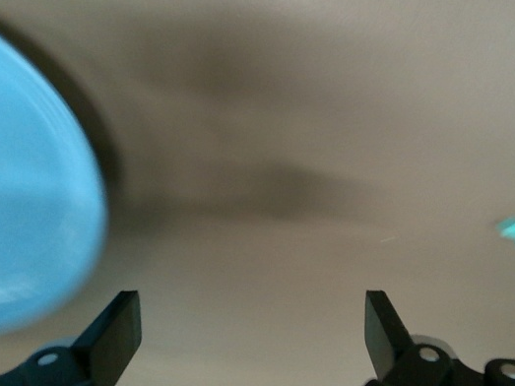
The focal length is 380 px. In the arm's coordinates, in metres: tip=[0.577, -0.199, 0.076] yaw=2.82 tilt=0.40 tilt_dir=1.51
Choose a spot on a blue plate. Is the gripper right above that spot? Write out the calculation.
Blue plate: at (19, 227)
Going straight down, the gripper lands at: (246, 194)
Error right in the image ~ -0.133 m
Error up in the image ~ -0.005 m
Image right, in the arm's axes = (cos(yaw), sin(yaw)) = (cos(2.82), sin(2.82)) = (-0.949, 0.316)
Image up, in the arm's axes = (-sin(yaw), cos(yaw)) = (-0.316, -0.949)
Move = error right * image right + error up * image up = -0.133 * (-0.949, 0.316) + (-0.005) * (-0.316, -0.949) = (0.128, -0.037) m
Goal = tip + move = (0.577, -0.199) + (0.128, -0.037) = (0.705, -0.236) m
Distance to move = sqrt(0.128**2 + (-0.037)**2) = 0.133 m
Lined up (within 0.02 m)? 0.133 >= 0.02, so no
